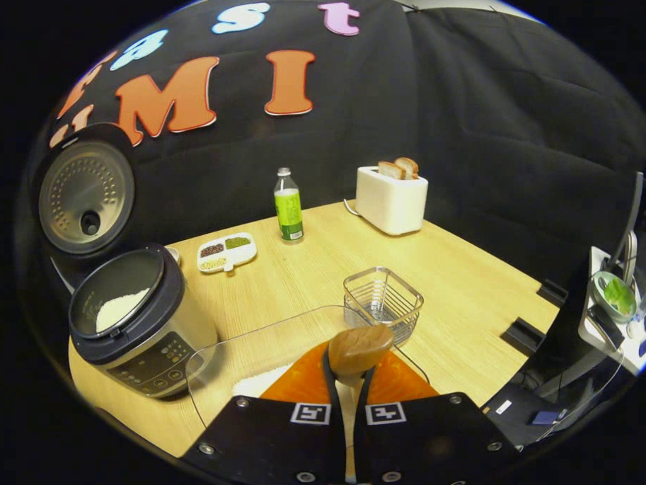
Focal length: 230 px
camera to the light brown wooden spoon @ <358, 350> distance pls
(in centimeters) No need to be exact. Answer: 10 cm, roughly.
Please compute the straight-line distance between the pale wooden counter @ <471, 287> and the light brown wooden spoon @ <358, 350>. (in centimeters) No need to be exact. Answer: Around 40 cm.
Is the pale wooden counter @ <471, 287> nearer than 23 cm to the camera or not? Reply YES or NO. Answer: NO
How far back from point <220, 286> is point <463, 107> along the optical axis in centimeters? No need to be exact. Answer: It's 15 cm farther away.
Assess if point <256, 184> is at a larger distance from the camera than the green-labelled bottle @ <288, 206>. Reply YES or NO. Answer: YES
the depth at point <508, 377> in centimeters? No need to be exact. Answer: I'd say 19 cm.
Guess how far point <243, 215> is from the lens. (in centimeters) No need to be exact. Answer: Roughly 78 cm.
